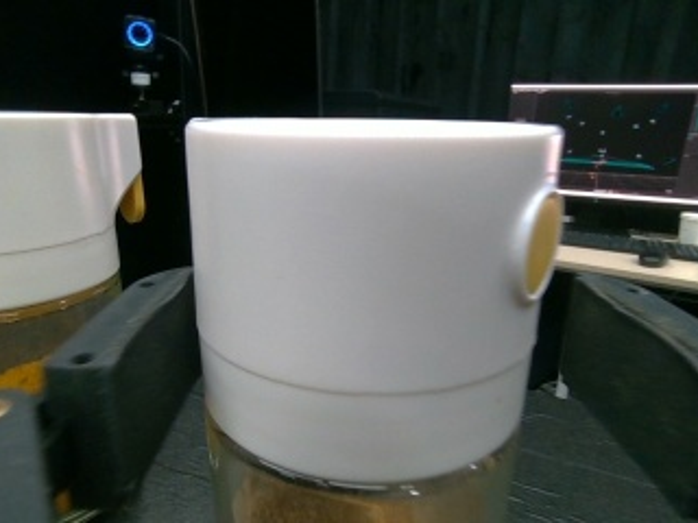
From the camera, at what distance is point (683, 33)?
1548mm

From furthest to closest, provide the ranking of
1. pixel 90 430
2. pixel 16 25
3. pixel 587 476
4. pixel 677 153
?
1. pixel 677 153
2. pixel 16 25
3. pixel 587 476
4. pixel 90 430

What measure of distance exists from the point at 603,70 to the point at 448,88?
1.880 feet

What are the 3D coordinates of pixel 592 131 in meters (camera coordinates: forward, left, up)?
(1.556, -0.791, 0.423)

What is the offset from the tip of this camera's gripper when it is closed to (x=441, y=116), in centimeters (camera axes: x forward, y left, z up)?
(190.1, -38.5, 62.2)

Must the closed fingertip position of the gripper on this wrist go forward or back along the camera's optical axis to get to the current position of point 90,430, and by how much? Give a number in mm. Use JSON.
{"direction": "back", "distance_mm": 46}

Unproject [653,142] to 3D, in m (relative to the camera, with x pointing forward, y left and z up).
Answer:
(1.490, -0.946, 0.371)

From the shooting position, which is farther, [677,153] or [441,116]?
[441,116]

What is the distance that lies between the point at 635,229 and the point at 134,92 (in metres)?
1.59

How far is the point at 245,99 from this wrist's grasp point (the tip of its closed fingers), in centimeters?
127.1

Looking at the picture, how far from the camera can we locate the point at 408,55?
204.5 cm

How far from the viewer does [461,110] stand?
197.3 cm

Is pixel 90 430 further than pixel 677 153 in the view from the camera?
No

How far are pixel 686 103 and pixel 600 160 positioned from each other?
267mm

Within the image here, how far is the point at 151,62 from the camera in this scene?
1.11 meters

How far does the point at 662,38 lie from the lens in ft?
5.18

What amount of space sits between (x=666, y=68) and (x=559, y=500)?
5.552 ft

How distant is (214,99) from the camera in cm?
122.4

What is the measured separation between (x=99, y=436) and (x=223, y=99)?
1288 millimetres

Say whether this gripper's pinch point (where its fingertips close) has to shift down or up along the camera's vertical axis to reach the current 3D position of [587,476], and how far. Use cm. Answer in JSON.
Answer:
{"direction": "down", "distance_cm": 18.5}

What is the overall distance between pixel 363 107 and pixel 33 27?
0.86 meters

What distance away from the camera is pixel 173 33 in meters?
1.14

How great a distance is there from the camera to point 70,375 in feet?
0.21

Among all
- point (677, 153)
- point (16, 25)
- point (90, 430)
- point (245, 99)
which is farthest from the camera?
point (677, 153)

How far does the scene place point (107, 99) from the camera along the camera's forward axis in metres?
1.06

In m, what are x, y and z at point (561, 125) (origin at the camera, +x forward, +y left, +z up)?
(1.592, -0.708, 0.455)

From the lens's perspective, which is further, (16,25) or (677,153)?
(677,153)
